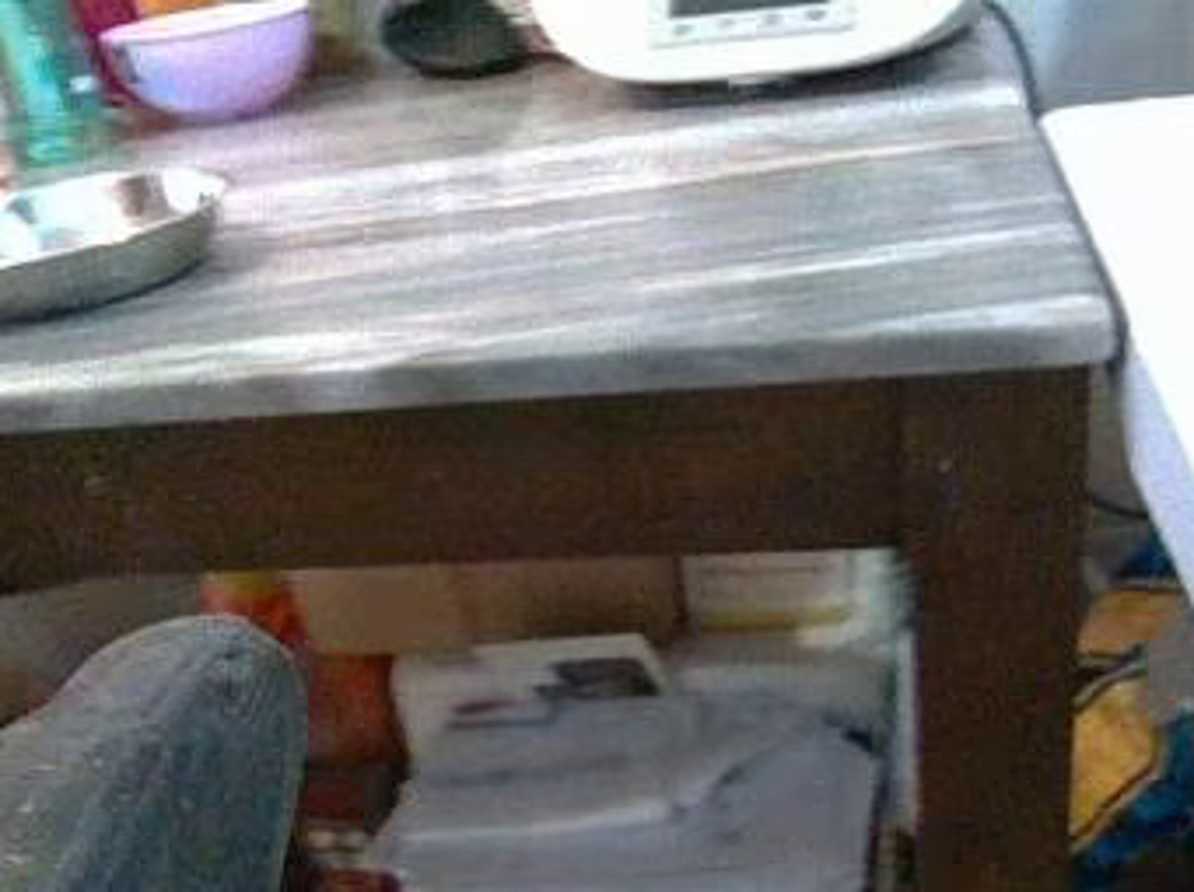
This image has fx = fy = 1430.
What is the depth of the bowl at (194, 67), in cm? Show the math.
Actual span ≈ 12.3 cm
Opposite edges: (125, 80), (311, 46)
Span in the image = √((311 − 125)² + (80 − 46)²) = 189 px
Depth = focal length × actual span / span in the image = 1430 × 12.3 / 189 = 93.1 cm
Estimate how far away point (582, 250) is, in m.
0.560
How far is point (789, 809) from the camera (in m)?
0.953
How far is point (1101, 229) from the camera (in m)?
0.529
